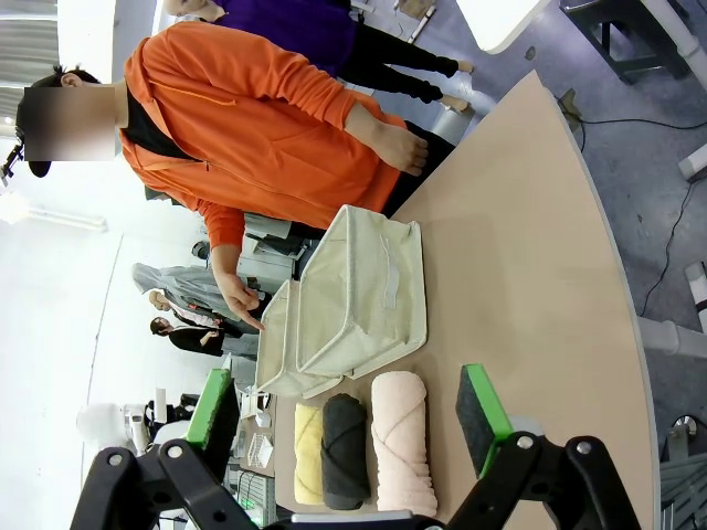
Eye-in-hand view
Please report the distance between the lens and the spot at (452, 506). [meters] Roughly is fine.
Somewhere near 0.44 m.
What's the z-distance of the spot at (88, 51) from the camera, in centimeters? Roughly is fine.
Close to 263 cm.
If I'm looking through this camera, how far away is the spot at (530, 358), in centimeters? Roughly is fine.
Looks like 39 cm.
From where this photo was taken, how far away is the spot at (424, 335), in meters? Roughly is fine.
Depth: 0.57 m.
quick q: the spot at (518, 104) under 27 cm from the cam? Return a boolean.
false
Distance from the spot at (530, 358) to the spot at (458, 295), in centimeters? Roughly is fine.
Around 16 cm.
